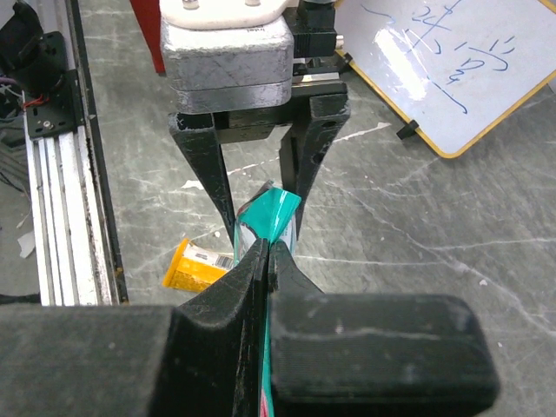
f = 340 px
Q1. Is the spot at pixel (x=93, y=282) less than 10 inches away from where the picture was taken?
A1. No.

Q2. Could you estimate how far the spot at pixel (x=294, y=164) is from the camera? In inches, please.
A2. 8.3 inches.

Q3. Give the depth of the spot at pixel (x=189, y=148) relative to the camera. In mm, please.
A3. 177 millimetres.

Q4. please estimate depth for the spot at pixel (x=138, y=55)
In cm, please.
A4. 57.4 centimetres.

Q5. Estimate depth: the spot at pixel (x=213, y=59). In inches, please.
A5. 4.2 inches.

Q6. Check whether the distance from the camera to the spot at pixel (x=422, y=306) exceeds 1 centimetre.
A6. Yes.

